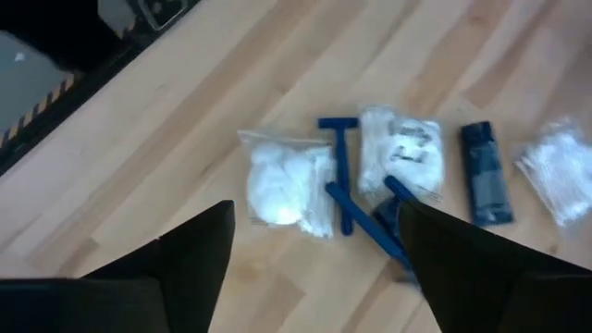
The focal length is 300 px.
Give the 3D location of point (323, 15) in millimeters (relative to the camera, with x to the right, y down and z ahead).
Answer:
(33, -168, 336)

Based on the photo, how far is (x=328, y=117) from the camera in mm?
299

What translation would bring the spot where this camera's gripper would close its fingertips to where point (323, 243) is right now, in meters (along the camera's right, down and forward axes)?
(0.016, 0.053, 0.167)

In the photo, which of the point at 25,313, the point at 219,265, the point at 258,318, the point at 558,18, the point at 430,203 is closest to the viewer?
the point at 25,313

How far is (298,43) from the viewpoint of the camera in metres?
0.324

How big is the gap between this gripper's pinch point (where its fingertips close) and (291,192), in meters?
0.146

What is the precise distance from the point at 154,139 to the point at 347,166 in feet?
0.605

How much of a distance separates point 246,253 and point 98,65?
23.6 centimetres

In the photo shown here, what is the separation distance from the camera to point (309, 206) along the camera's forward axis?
0.265 m

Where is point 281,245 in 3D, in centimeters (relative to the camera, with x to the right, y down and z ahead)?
(-1.1, 7.3, 27.2)

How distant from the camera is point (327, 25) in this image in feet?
1.094

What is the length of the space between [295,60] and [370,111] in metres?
0.097

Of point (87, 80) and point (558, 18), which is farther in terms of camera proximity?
point (558, 18)

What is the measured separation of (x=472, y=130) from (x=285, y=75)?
0.195 meters

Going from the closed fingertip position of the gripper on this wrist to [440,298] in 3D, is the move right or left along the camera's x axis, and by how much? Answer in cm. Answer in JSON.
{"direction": "right", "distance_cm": 3.0}

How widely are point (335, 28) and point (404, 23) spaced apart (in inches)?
3.26

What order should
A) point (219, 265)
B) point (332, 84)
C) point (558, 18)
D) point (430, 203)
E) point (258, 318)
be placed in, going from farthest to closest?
point (558, 18) > point (332, 84) > point (430, 203) > point (258, 318) > point (219, 265)

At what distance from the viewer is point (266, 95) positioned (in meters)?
0.306

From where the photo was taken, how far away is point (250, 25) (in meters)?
0.324

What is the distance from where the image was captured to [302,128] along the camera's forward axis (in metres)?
0.302

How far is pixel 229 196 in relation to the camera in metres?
0.278

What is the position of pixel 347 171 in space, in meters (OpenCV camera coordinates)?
(0.050, 0.006, 0.286)

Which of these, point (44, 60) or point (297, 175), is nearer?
point (297, 175)

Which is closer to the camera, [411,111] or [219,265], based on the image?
[219,265]

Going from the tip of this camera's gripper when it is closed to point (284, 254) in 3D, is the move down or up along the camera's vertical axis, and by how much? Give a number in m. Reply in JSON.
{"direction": "down", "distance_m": 0.062}

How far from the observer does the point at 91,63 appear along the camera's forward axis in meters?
0.296

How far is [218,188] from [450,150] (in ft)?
0.775
